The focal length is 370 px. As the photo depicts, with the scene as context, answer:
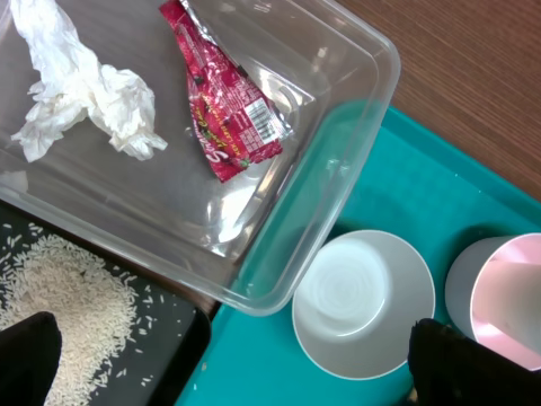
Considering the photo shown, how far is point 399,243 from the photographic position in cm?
30.5

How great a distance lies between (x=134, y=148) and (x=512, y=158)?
35.6cm

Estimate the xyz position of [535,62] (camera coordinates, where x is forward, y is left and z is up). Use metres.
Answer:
(0.381, -0.258, 0.137)

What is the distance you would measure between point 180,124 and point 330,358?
231 mm

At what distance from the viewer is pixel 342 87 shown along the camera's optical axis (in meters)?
0.303

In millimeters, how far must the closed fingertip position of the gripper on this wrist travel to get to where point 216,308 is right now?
230

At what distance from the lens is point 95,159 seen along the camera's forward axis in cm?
28.2

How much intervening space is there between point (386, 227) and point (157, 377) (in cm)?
24.3

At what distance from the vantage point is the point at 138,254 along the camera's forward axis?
0.688 ft

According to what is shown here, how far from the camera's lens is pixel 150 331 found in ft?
0.984

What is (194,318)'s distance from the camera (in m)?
0.309

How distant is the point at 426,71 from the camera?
353 mm

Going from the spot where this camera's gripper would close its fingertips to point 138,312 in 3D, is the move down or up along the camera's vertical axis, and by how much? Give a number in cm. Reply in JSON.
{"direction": "down", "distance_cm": 5.8}

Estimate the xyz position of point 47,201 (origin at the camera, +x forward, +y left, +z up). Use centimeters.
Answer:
(27.0, 17.4, 0.1)

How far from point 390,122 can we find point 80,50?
25.6 centimetres

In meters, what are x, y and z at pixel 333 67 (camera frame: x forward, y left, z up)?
(0.287, -0.047, 0.104)

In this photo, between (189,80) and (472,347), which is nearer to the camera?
(472,347)

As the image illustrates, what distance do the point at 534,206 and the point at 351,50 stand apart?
0.260m

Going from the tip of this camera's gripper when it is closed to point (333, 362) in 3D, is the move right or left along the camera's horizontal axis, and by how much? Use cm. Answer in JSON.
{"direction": "right", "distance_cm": 6.1}

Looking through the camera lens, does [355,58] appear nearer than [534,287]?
Yes

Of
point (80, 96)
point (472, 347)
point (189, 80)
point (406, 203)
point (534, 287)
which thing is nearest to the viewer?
point (472, 347)

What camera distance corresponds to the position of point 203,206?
1.007 ft

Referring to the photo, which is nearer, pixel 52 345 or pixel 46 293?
pixel 52 345

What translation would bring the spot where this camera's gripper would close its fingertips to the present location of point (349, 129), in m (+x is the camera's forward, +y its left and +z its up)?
(0.145, -0.060, 0.081)

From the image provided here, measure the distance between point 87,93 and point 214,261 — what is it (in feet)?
0.538

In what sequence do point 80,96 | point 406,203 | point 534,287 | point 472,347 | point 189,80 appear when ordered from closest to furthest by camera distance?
point 472,347, point 80,96, point 189,80, point 534,287, point 406,203

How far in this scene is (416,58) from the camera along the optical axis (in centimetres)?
35.1
